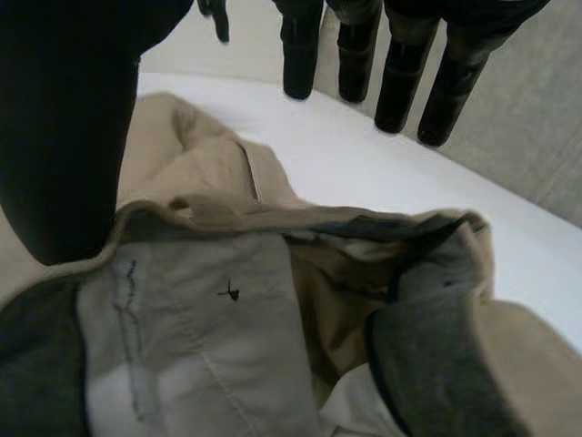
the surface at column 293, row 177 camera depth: 16.0 inches.
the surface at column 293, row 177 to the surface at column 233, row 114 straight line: 7.5 inches.
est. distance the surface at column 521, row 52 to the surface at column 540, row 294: 16.7 inches.
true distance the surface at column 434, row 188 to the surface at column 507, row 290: 8.4 inches.
